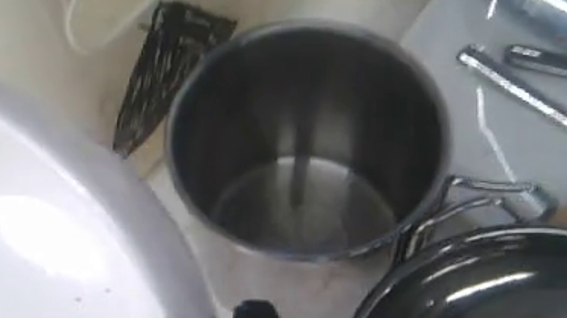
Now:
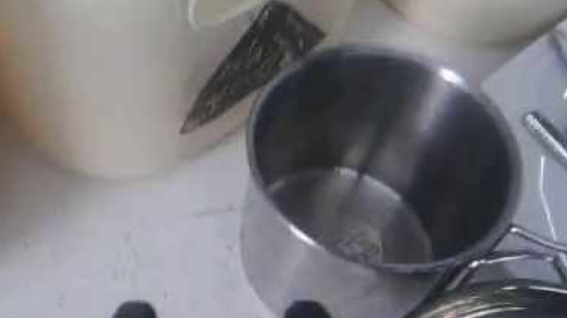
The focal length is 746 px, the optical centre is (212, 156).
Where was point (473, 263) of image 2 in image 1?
[422, 225]
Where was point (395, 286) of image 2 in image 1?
[357, 269]
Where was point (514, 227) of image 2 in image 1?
[455, 178]
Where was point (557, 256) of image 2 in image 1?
[504, 197]
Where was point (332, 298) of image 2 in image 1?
[294, 299]
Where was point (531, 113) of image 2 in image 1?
[464, 49]
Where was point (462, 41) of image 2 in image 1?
out of view
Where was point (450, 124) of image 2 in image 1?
[373, 86]
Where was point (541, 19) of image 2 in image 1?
out of view
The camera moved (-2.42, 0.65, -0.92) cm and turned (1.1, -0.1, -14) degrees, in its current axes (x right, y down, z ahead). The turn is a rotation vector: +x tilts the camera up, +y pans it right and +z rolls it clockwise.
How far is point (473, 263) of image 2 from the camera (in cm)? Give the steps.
Same point in image 1: (422, 225)
Lens distortion: small
Corrected for the turn = (422, 225) rotated by (-1.1, 0.1, 14) degrees = (399, 288)
Disparity in x = 399 - 473 = -74 px
Pixels from centre = 399 - 212 = 187 px
Depth = (focal length × move right - pixels from centre × move ahead) / disparity = (746 × (-2.42) - 187 × (-0.92)) / (-74) = (-1805.32 - (-172.04)) / (-74) = -1633.28 / (-74) = 22.1 cm
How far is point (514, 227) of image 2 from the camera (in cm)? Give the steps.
Same point in image 1: (455, 178)
Lens distortion: small
Corrected for the turn = (455, 178) rotated by (-1.1, 0.1, 14) degrees = (442, 251)
Disparity in x = 442 - 514 = -72 px
Pixels from centre = 442 - 212 = 230 px
Depth = (focal length × move right - pixels from centre × move ahead) / disparity = (746 × (-2.42) - 230 × (-0.92)) / (-72) = (-1805.32 - (-211.6)) / (-72) = -1593.72 / (-72) = 22.1 cm
